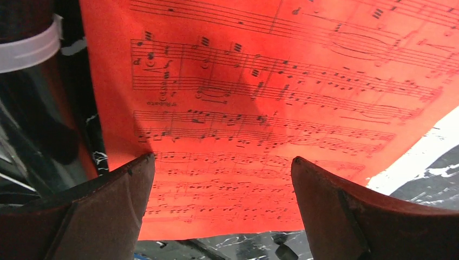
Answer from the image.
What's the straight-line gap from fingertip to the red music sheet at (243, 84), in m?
0.053 meters
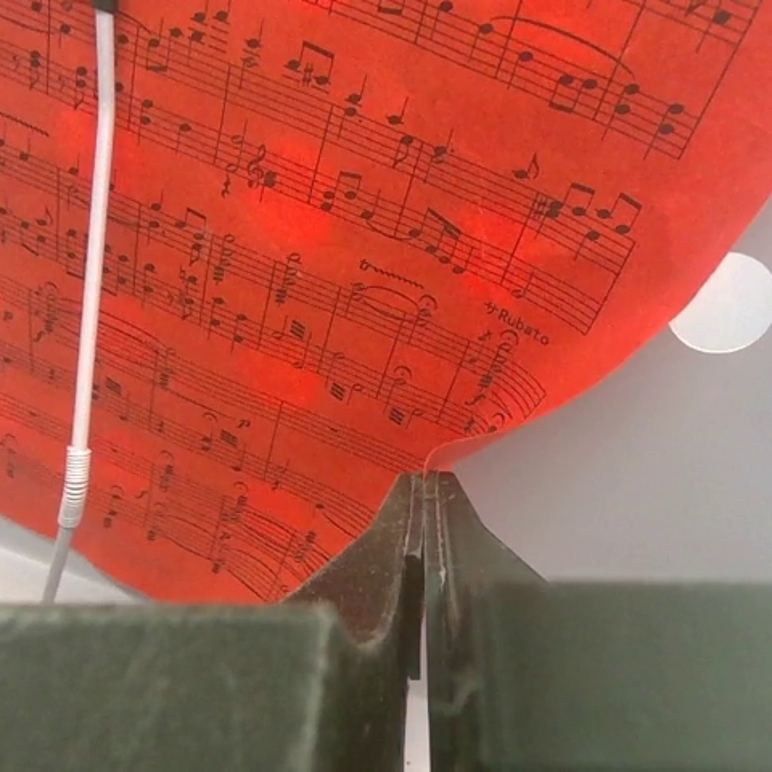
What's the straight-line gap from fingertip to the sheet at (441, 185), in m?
0.061 meters
